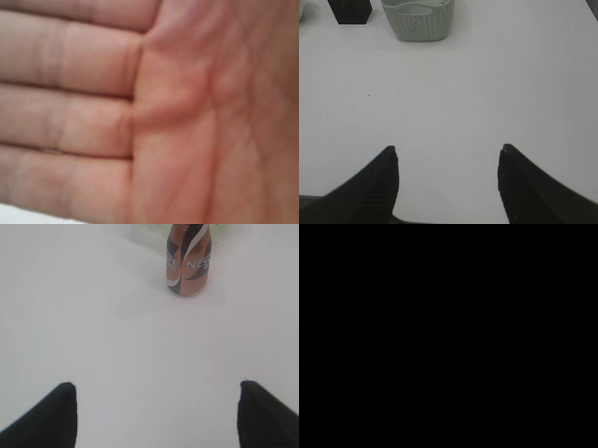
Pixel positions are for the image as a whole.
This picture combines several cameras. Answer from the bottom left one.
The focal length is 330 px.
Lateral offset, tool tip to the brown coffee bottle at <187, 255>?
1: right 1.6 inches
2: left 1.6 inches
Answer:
1
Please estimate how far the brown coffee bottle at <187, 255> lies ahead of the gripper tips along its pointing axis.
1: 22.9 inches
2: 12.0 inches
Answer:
2
